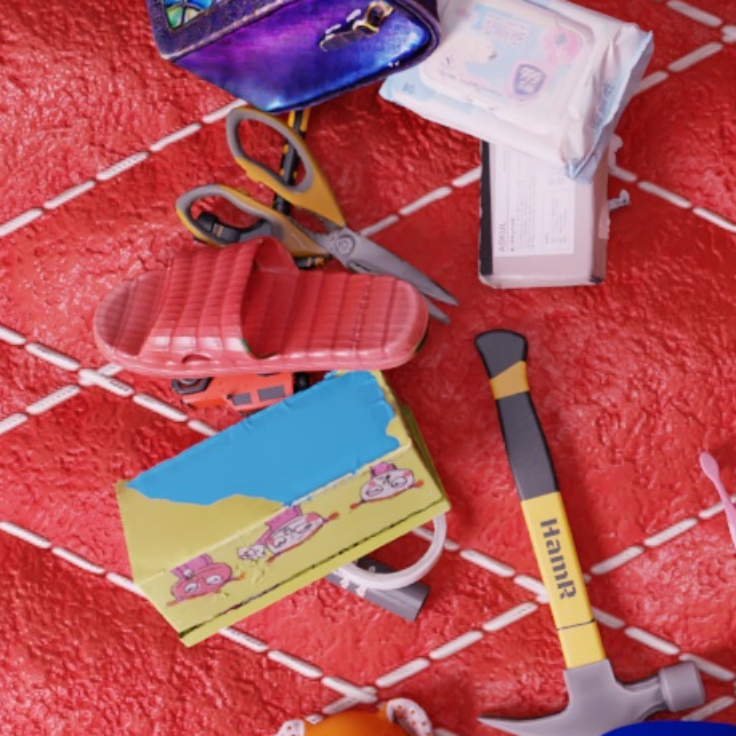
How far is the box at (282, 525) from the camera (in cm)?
106.8
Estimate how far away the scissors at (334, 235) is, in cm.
110.5
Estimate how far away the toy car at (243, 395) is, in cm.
110.7
